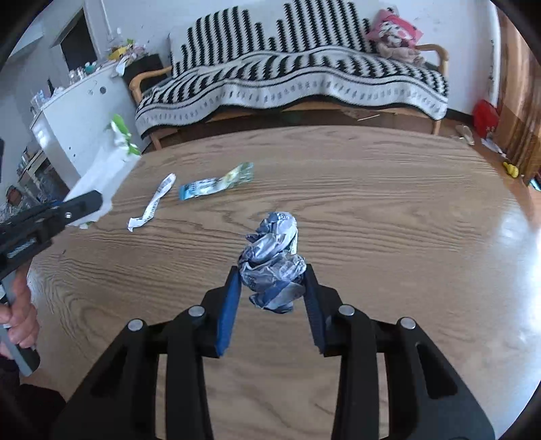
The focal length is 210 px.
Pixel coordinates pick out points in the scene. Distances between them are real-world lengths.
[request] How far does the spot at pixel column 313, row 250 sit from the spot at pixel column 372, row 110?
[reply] 84.2 centimetres
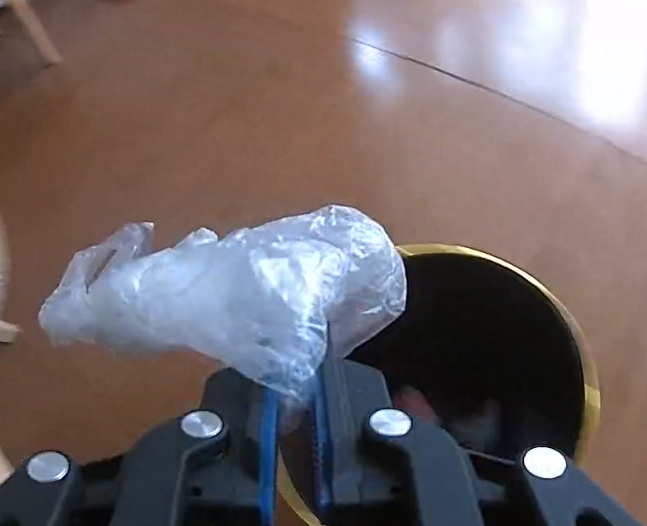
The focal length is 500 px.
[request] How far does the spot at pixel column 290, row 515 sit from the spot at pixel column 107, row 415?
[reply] 29.2 centimetres
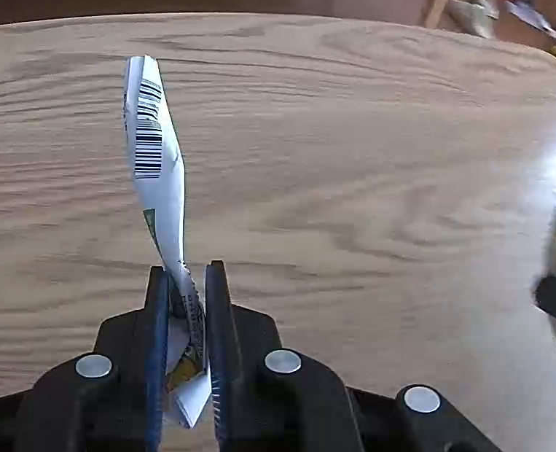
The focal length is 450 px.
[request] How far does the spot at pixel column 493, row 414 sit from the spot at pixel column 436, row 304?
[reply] 7.4 centimetres
